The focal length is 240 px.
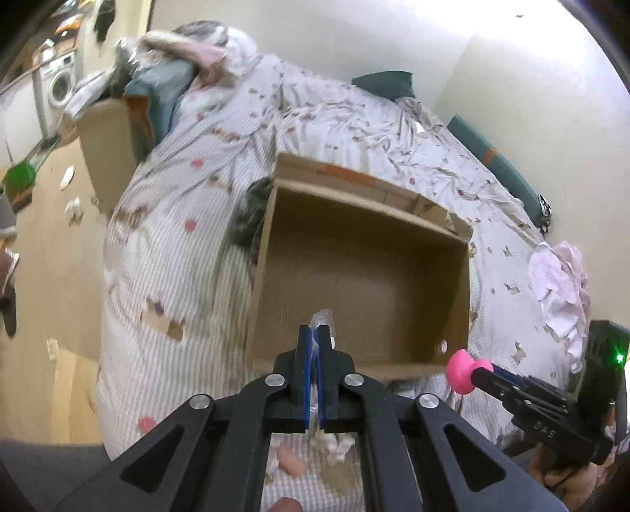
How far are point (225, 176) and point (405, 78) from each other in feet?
4.55

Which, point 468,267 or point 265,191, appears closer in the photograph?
point 468,267

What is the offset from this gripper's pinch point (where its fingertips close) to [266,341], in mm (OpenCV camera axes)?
(-58, 59, 166)

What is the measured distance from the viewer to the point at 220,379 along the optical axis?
0.805 feet

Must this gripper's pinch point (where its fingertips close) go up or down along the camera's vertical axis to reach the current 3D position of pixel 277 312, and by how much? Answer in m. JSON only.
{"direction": "down", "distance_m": 0.024}

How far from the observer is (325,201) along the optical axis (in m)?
0.26

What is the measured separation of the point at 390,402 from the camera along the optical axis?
0.212 feet

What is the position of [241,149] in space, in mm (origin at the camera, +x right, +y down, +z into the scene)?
(-166, -277, 504)

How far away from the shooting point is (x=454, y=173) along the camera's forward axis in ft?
2.67

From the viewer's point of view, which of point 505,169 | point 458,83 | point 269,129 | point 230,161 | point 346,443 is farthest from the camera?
point 458,83

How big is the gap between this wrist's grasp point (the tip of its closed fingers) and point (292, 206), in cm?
18.0

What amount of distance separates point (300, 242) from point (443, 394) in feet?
1.08

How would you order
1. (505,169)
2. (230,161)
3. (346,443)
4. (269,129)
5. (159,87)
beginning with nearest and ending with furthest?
1. (346,443)
2. (159,87)
3. (230,161)
4. (269,129)
5. (505,169)

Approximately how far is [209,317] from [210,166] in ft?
1.04

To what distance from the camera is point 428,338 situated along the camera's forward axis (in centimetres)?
35.1

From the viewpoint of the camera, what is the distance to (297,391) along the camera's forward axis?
74 millimetres

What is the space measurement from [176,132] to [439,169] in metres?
0.91

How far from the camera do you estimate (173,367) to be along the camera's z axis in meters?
0.24

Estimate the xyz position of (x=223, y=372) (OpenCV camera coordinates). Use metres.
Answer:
(-0.103, 0.121, 0.250)

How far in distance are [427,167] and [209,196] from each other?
2.577 feet

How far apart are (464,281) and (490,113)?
1.55 metres

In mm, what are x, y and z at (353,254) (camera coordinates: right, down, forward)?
(63, -21, 365)

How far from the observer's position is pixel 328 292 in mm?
341

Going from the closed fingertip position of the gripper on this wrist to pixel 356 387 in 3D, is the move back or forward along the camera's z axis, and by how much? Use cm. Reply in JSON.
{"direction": "back", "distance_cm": 5.6}

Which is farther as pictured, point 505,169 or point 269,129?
point 505,169

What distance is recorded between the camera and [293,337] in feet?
1.01

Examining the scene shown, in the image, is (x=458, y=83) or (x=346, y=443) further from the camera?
(x=458, y=83)
